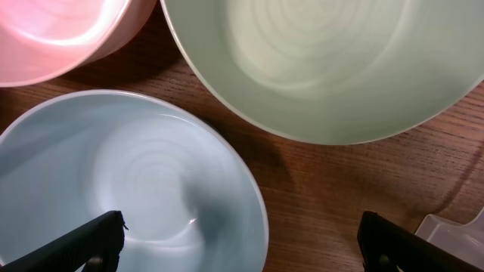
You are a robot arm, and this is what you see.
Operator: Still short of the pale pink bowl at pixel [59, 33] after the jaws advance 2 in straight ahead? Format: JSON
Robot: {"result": true}
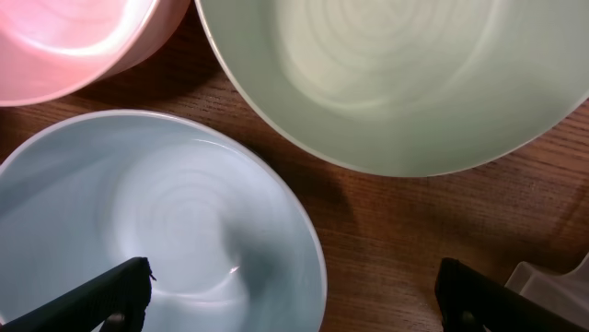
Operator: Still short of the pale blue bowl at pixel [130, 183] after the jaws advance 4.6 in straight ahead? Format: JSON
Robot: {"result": false}
